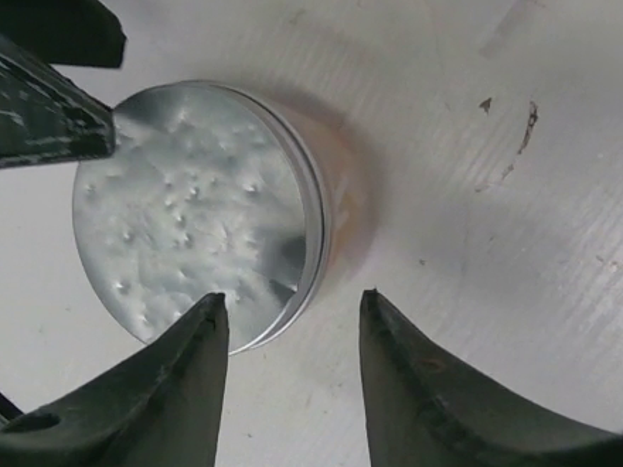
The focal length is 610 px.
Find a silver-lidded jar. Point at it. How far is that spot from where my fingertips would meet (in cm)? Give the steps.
Where the fingertips would meet: at (292, 305), depth ≈ 14.9 cm
Silver-lidded jar: at (220, 205), depth ≈ 17.2 cm
Ahead = object depth − fingertip depth = 17.2 − 14.9 = 2.3 cm
Right of the fingertips ≈ -2.0 cm
Down from the fingertips ≈ -2.5 cm
Distance = √(ahead² + right² + down²) = √(2.3² + (-2.0)² + (-2.5)²) = 3.9 cm
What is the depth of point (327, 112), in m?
0.23
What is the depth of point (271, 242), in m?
0.17
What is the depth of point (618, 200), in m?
0.20
